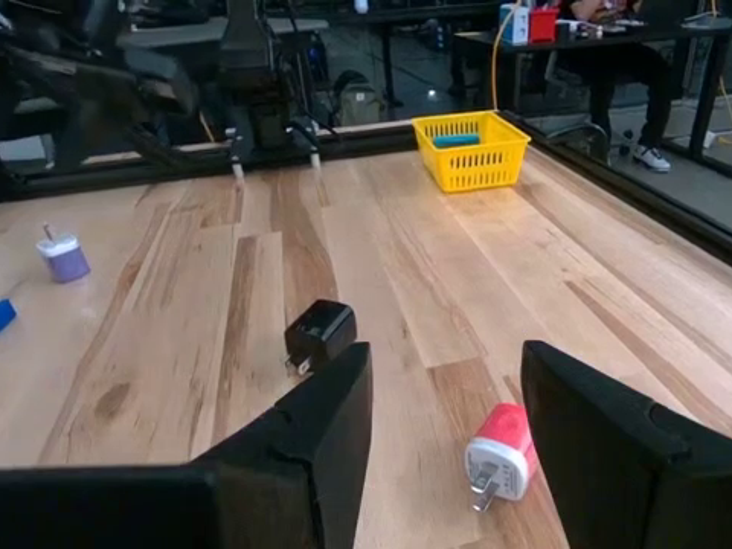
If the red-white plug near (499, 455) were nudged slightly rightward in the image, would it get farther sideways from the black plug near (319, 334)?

Yes

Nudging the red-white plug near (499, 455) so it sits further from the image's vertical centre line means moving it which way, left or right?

Right

